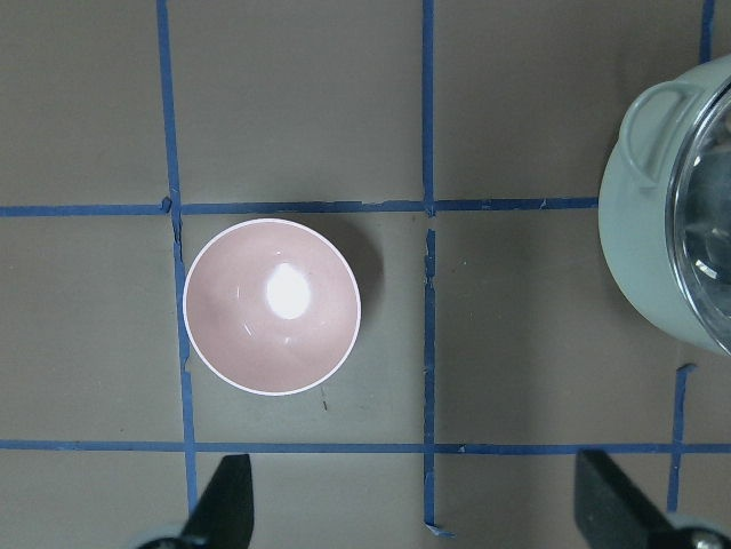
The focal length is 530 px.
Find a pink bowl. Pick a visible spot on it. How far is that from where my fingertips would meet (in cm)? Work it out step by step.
Where the fingertips would meet: pixel (409, 466), depth ≈ 16.0 cm
Pink bowl: pixel (271, 307), depth ≈ 50.0 cm
Ahead = object depth - fingertip depth = 50.0 - 16.0 = 34.0 cm
Right of the fingertips ≈ -10.6 cm
Down from the fingertips ≈ -2.7 cm
Distance = √(ahead² + right² + down²) = √(34.0² + (-10.6)² + (-2.7)²) = 35.7 cm
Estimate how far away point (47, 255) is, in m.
0.509
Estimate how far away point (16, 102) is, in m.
0.489
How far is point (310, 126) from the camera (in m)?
0.482
